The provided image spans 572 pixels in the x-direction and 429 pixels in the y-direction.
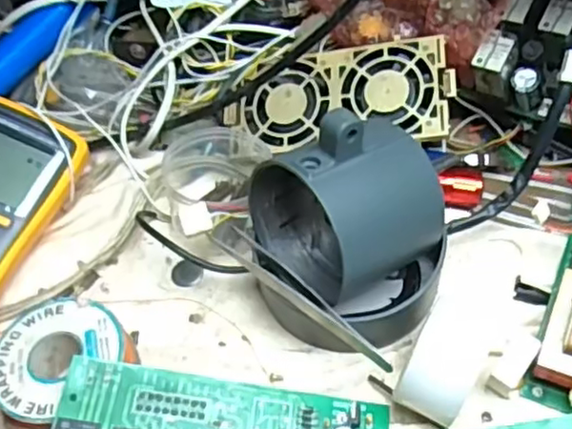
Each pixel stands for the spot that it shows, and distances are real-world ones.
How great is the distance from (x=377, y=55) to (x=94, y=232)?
21.0cm

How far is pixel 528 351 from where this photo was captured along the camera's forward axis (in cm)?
34.1

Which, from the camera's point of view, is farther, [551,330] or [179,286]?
[179,286]

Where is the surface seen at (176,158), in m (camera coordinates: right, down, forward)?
(-0.071, -0.037, 0.444)

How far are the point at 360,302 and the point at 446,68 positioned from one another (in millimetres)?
154

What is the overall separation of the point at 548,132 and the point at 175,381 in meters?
0.241

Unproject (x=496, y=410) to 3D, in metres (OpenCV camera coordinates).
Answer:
(0.110, 0.103, 0.349)

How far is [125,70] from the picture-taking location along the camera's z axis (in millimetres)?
487

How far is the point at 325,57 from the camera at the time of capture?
0.427 metres

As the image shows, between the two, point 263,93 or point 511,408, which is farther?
point 263,93

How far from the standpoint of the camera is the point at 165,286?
40.7cm

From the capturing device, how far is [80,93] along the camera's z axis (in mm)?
495

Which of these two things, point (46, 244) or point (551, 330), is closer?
point (551, 330)

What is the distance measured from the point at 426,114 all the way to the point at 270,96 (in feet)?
0.335

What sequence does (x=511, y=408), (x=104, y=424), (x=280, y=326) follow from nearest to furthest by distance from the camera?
1. (x=104, y=424)
2. (x=511, y=408)
3. (x=280, y=326)

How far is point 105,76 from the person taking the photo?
1.636 ft

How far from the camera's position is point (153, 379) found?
330 mm

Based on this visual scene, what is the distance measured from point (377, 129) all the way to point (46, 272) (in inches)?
8.80

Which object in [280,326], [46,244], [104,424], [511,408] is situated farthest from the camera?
[46,244]

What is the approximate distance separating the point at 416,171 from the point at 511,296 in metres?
0.105

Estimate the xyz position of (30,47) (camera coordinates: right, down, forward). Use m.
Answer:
(-0.178, -0.116, 0.475)

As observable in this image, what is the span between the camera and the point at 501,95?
0.417 m

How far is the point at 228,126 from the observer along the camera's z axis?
0.442m
